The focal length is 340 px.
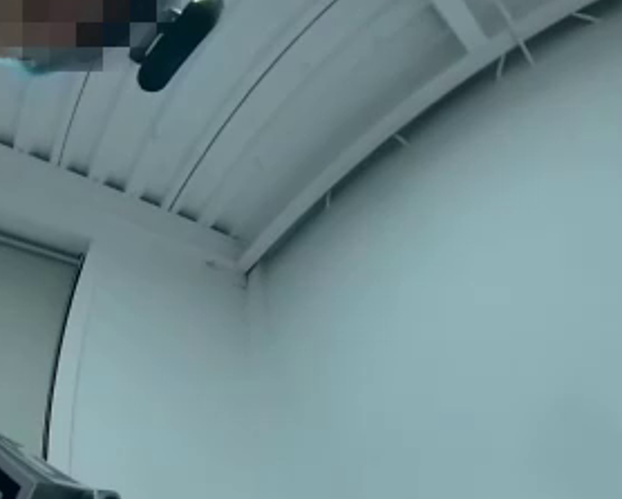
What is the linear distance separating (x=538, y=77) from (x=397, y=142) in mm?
807

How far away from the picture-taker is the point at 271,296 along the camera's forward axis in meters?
2.387

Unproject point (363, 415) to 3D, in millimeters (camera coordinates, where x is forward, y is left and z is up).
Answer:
(1310, -192, -690)

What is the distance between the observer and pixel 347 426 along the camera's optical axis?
1.361 metres

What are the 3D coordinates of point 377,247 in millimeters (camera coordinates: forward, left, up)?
(1669, -314, 17)

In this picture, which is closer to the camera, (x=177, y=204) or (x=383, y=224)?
(x=383, y=224)

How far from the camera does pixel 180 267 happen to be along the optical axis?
228.2 centimetres

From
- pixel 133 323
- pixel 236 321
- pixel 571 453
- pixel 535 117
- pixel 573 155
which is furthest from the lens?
pixel 236 321

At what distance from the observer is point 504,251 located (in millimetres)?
1083

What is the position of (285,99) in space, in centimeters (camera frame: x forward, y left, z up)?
(182.5, 15.5, 76.0)

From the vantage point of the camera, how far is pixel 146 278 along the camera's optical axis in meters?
2.108

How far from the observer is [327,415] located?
4.911 feet

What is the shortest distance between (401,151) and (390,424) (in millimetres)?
1405

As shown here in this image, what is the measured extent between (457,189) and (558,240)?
548 mm

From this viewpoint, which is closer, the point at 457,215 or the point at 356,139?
the point at 457,215

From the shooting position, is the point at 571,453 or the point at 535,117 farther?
the point at 535,117

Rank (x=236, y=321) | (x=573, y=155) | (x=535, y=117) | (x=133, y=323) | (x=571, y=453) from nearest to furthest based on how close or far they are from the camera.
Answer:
(x=571, y=453)
(x=573, y=155)
(x=535, y=117)
(x=133, y=323)
(x=236, y=321)

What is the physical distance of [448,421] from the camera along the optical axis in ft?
3.198

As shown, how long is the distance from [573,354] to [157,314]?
82.12 inches

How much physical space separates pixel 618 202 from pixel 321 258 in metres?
1.541

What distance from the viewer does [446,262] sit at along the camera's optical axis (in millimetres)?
1279

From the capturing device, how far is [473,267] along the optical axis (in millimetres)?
1166

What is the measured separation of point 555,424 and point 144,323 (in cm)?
206.2
